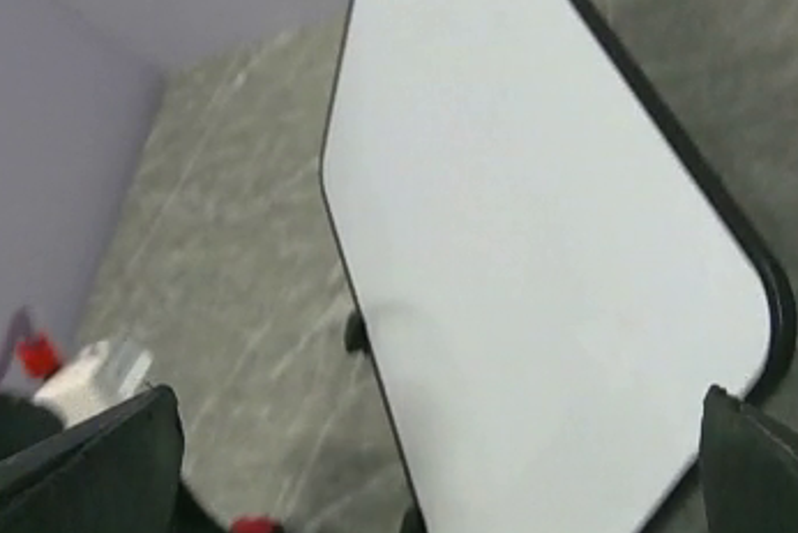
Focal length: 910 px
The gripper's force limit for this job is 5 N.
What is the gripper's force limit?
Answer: The gripper's force limit is 5 N.
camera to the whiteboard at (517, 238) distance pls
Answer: Roughly 0.385 m.
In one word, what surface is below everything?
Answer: Floor
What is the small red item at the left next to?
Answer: A white object
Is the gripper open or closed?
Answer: The gripper is open.
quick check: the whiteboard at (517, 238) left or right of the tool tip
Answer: Right.
